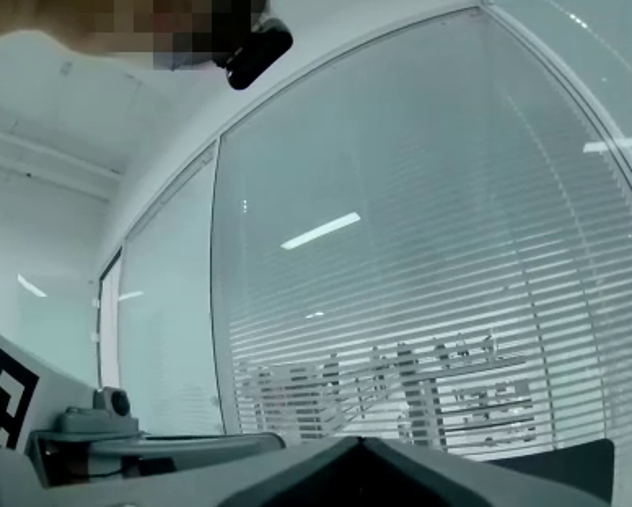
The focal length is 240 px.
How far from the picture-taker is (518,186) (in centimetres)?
38.8

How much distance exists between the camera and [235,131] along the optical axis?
1.022 meters

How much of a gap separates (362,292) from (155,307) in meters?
1.017

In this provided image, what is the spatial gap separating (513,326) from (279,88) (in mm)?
1115

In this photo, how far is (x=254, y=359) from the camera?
61.8 centimetres

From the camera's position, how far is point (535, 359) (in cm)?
28.6

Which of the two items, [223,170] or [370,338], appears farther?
[223,170]

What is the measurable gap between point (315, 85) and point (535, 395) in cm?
108.6

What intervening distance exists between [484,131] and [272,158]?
61.2cm

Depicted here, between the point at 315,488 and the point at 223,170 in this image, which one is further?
the point at 223,170

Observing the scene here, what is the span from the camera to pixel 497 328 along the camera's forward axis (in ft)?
1.110

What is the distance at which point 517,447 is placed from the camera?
244 millimetres

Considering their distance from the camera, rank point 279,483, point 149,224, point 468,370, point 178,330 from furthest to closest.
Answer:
point 149,224 > point 178,330 > point 468,370 > point 279,483

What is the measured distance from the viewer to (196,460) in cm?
9.7

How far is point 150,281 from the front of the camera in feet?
3.727

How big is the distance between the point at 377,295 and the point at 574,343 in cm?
39.0

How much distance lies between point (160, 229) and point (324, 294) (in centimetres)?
107.1

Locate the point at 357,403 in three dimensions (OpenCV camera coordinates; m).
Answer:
(0.079, 0.308, 0.434)

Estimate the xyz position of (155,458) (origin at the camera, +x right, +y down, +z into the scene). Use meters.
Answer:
(-0.090, 0.099, 0.090)

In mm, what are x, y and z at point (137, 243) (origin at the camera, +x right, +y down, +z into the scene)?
(-1075, -100, 1378)

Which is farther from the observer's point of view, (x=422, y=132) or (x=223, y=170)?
(x=223, y=170)

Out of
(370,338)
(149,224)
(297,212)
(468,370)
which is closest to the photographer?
(468,370)

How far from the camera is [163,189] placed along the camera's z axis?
4.216ft
